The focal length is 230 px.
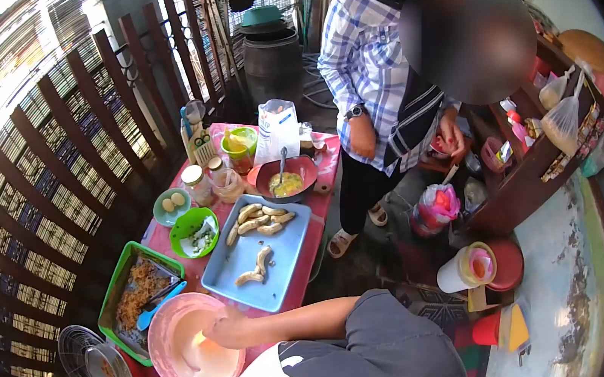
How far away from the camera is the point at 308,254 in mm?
612

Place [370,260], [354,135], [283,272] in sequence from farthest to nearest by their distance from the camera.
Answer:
[370,260] → [354,135] → [283,272]

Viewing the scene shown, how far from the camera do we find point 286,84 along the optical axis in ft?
6.473

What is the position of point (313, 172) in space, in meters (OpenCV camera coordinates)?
(0.034, -0.047, 0.676)

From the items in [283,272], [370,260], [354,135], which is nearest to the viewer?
[283,272]

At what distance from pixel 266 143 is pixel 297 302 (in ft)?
1.590

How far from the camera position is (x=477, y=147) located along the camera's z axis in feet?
4.217

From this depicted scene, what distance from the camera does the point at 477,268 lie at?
91.6cm

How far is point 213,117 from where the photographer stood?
166.4 cm

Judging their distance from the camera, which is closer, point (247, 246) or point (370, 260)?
point (247, 246)

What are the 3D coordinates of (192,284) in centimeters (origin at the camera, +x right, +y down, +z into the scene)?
(-33.1, 29.1, 60.5)

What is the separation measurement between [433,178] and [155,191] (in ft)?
6.391

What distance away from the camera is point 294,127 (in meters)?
0.726

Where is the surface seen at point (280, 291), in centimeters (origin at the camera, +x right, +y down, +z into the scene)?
(-5.6, 26.5, 55.9)

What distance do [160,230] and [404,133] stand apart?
84.3 cm

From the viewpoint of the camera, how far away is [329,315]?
1.092 ft

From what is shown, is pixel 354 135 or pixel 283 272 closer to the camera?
pixel 283 272

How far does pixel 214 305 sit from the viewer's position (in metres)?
0.447

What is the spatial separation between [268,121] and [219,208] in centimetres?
33.6

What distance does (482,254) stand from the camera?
37.11 inches

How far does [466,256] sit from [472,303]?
415 mm

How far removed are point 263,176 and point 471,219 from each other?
117.7 centimetres
